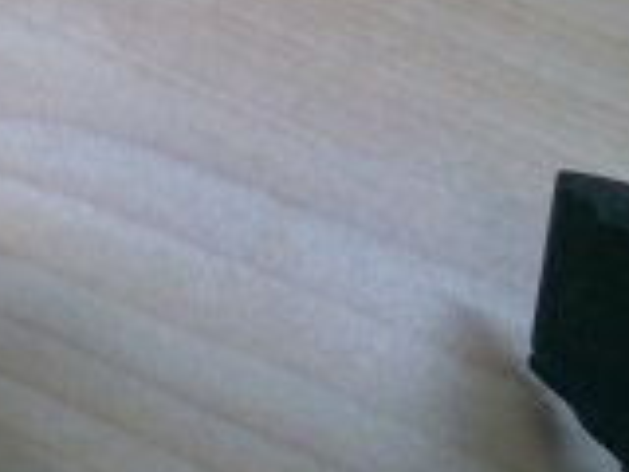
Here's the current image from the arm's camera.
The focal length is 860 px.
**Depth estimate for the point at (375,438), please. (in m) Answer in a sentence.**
The estimated depth of the point at (375,438) from the camera is 0.109 metres.

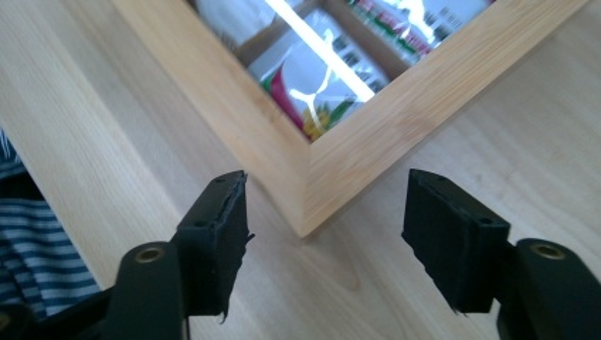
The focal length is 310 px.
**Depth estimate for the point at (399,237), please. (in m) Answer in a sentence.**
The estimated depth of the point at (399,237) from the camera is 0.184 metres.

